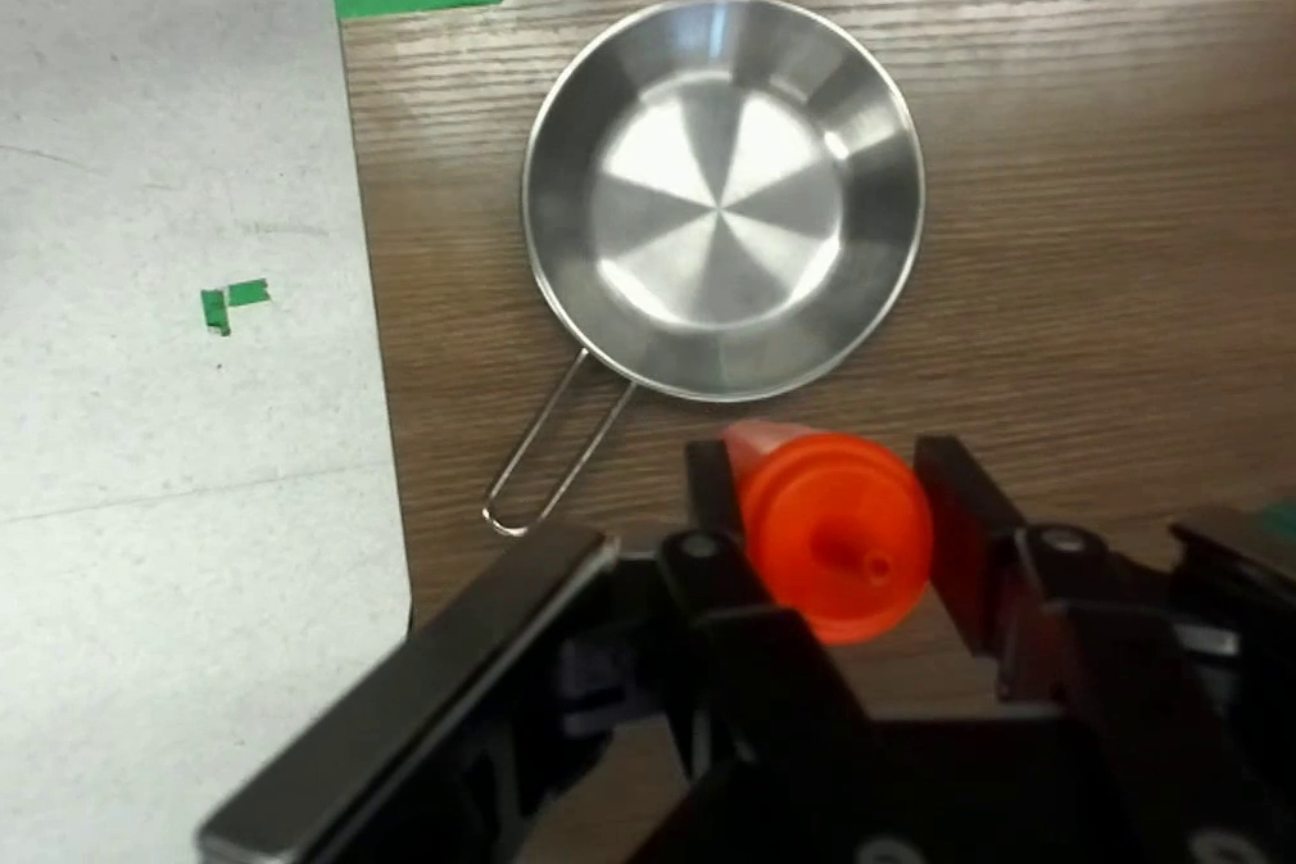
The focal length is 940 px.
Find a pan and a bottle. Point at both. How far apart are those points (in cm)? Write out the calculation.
Pan: pixel (721, 207), depth ≈ 34.2 cm
Bottle: pixel (835, 506), depth ≈ 15.8 cm
Difference in the image plane ≈ 8.9 cm
Depth difference = 34.2 - 15.8 = 18.4 cm
Total distance = sqrt(difference in the image plane^2 + depth difference^2) = sqrt(8.9^2 + 18.4^2) = 20.4 cm
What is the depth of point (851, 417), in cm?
35.6
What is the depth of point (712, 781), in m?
0.089
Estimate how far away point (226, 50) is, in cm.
97.2
